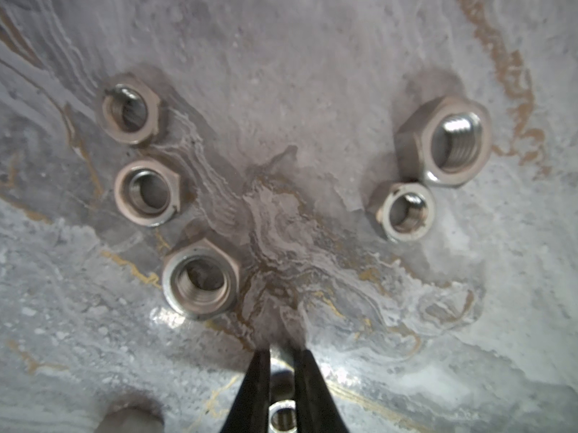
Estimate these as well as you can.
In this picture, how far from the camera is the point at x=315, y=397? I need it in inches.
about 2.6 in
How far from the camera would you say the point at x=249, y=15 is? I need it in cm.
about 7.1 cm
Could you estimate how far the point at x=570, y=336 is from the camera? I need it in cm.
about 10.9 cm
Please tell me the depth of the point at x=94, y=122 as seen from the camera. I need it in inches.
about 2.8 in
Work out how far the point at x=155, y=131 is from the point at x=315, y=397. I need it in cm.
about 8.3 cm
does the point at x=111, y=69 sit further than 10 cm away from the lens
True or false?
false
